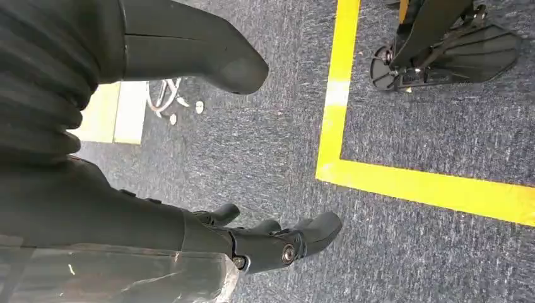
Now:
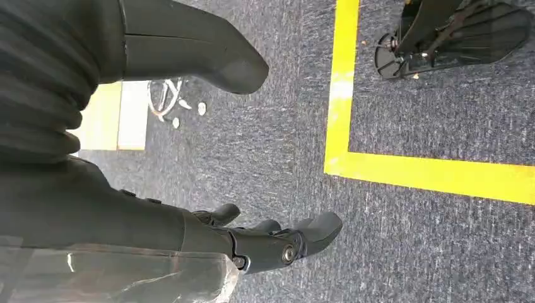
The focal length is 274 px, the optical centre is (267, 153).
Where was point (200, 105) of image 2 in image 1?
[198, 103]
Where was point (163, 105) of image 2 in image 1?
[161, 101]
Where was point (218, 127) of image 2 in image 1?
[215, 127]
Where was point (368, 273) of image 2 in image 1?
[353, 278]
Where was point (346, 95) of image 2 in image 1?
[341, 103]
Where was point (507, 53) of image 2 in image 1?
[496, 74]
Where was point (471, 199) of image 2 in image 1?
[455, 213]
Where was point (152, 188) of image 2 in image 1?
[147, 183]
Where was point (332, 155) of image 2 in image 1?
[324, 161]
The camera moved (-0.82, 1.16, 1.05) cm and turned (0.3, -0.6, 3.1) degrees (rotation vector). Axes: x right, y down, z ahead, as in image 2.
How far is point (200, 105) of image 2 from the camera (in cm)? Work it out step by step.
In image 1: (198, 103)
Lens distortion: small
With the camera's turn undone = (198, 103) rotated by (-0.3, 0.6, -3.1) degrees = (199, 108)
Parallax in y = 108 - 105 = 3 px, too small to triangulate
Depth by eye ≈ 108.0 cm
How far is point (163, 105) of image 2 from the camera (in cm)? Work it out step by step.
In image 1: (161, 101)
Lens distortion: small
With the camera's turn undone = (161, 101) rotated by (-0.3, 0.6, -3.1) degrees = (162, 108)
Parallax in y = 108 - 105 = 3 px, too small to triangulate
Depth by eye ≈ 125.5 cm
